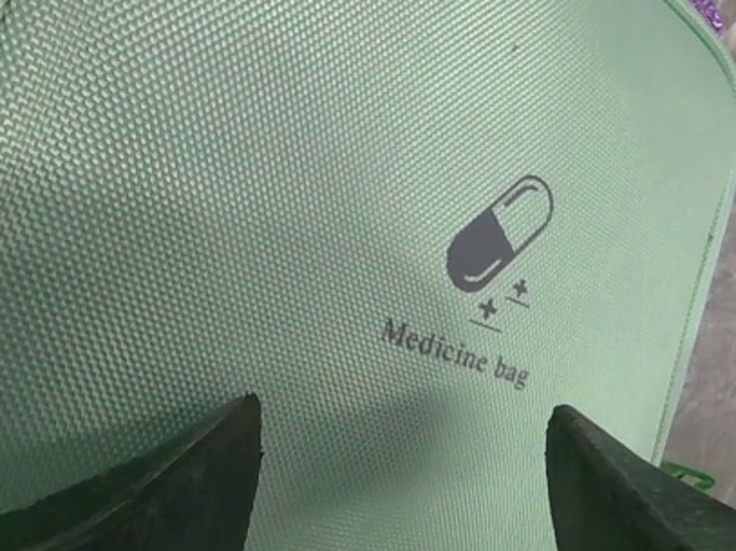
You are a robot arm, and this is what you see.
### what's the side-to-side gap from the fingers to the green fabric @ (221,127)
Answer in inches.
left by 1.4in

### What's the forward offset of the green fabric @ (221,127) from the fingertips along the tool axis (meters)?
approx. 0.036m

